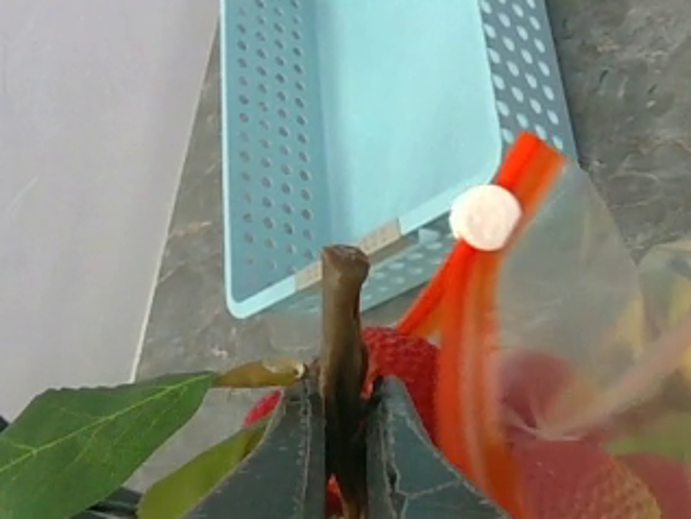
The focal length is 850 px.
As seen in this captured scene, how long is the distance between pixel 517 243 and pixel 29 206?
0.662 meters

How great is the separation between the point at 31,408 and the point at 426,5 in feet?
1.543

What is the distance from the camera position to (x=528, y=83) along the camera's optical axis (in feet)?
1.373

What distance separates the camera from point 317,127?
606 mm

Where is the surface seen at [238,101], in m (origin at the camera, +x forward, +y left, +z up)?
(0.567, 0.070, 0.104)

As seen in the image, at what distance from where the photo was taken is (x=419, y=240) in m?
0.419

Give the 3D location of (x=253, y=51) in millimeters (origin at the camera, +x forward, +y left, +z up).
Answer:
(594, 63, 143)

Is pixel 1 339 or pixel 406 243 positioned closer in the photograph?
pixel 406 243

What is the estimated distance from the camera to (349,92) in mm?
598

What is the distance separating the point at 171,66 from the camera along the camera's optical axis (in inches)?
33.11

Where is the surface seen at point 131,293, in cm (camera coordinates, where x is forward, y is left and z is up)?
(82.8, 20.7, -3.3)

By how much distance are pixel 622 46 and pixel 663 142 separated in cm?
6.2

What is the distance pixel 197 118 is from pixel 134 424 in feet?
2.188

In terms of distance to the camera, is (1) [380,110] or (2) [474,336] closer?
(2) [474,336]

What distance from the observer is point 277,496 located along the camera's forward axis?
0.091m

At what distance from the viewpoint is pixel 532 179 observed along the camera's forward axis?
0.196m

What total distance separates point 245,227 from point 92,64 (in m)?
0.355

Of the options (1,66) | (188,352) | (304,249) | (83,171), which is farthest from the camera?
(83,171)

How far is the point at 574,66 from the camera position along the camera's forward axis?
45.5 cm

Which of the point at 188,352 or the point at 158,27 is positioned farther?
the point at 158,27

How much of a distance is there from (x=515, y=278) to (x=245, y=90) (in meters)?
0.418

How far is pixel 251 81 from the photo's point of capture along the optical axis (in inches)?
22.87

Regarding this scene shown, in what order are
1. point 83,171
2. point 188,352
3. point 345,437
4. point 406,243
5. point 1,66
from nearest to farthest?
1. point 345,437
2. point 406,243
3. point 188,352
4. point 1,66
5. point 83,171
